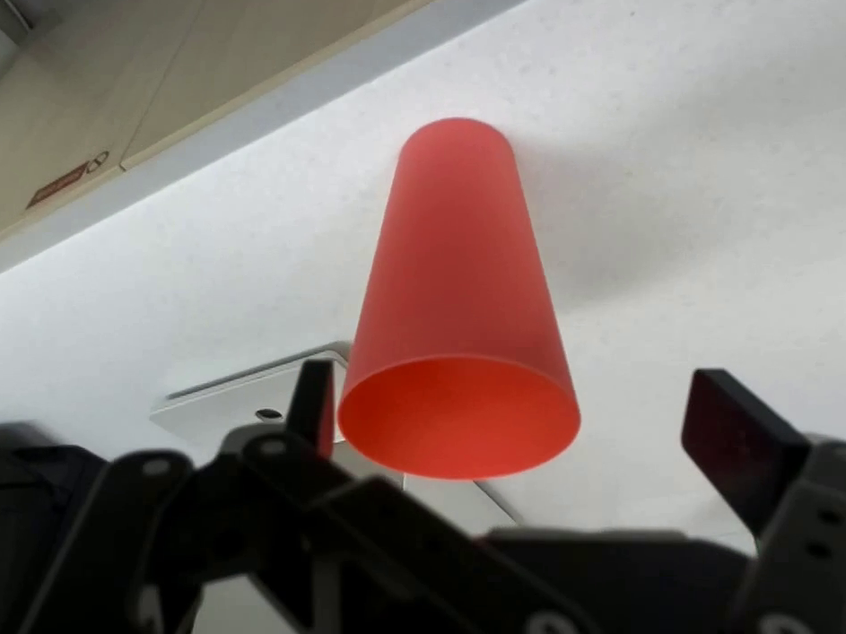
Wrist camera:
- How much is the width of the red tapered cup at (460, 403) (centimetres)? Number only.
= 7.2
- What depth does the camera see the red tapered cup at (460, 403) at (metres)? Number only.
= 0.275
